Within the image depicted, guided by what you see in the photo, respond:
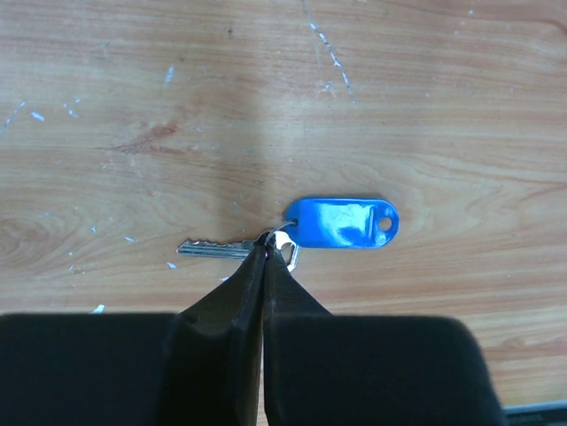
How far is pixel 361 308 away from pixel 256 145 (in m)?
0.107

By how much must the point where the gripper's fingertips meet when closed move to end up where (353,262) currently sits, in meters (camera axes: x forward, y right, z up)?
(0.017, 0.041, -0.005)

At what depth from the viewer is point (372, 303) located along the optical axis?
0.183m

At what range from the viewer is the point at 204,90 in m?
0.117

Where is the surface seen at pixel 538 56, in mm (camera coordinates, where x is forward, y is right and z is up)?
(129, 97, 58)

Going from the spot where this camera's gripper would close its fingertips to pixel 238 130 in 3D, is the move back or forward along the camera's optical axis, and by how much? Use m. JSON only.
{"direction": "back", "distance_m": 0.023}

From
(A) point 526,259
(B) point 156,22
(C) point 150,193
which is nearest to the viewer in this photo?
(B) point 156,22

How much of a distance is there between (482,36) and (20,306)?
0.708ft

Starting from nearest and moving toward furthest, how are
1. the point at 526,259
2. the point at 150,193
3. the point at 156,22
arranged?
1. the point at 156,22
2. the point at 150,193
3. the point at 526,259

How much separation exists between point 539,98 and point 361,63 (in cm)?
7.9

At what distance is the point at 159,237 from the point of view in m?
0.143

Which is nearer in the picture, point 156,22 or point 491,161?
point 156,22

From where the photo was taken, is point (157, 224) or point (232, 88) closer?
point (232, 88)

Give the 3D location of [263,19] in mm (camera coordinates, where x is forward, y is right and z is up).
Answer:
(109, -6, 61)

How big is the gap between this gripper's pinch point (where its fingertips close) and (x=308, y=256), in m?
0.022

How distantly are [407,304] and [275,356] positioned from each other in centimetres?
17.6

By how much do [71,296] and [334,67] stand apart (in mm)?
146

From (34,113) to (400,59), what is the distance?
0.126 meters

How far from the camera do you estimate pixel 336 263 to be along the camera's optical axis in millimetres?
165

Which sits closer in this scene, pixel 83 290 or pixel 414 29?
pixel 414 29

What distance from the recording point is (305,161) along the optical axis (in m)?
0.136

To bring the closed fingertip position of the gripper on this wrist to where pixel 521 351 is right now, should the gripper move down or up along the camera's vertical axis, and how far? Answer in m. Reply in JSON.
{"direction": "down", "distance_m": 0.075}

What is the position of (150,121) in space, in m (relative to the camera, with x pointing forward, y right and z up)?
(0.120, -0.046, 0.031)

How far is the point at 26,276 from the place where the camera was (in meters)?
0.143

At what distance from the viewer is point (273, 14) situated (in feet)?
0.357

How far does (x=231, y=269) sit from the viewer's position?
15.7 cm

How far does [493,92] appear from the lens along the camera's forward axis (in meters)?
0.133
